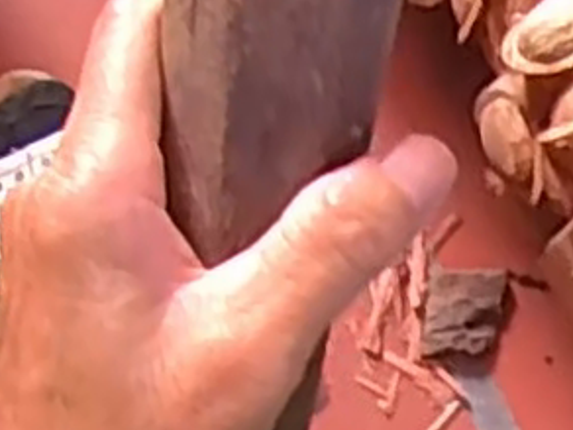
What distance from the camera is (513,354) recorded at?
63.5 cm

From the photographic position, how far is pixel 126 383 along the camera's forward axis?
0.804 feet

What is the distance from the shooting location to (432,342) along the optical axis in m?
0.635

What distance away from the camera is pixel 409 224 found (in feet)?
0.842

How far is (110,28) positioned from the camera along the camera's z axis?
26.8 cm

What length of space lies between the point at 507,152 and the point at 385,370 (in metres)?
0.164

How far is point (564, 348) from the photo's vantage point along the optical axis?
2.084ft

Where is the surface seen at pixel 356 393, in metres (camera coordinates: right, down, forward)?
(0.034, 0.088, 0.634)

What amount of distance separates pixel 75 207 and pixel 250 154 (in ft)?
0.121

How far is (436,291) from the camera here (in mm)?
639

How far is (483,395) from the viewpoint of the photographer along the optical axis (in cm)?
63.3

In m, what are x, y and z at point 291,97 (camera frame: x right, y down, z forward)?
(0.001, -0.023, 0.256)

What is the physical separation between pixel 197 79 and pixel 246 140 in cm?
1.6

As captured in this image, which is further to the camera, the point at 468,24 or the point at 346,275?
the point at 468,24

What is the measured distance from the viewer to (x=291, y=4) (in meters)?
0.249

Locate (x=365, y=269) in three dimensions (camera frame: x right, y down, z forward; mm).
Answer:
(16, 11, 253)

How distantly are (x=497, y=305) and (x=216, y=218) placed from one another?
39.2 cm
